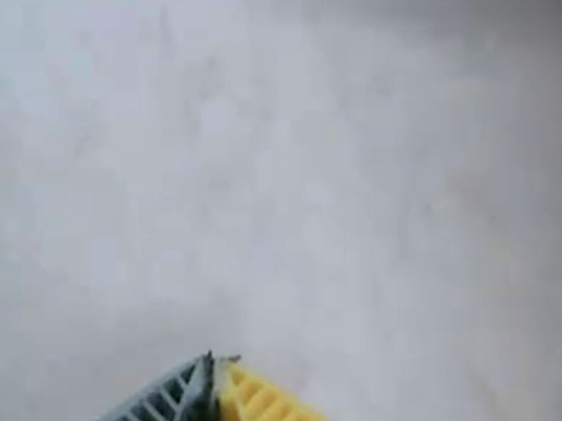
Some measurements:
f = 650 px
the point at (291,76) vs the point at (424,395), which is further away the point at (291,76)
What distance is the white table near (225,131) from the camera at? 179 mm
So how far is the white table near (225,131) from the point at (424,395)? 85 mm
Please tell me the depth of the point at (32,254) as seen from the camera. 173 mm
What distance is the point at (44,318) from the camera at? 166 mm
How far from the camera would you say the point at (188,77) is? 186 mm
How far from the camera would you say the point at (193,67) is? 187 mm
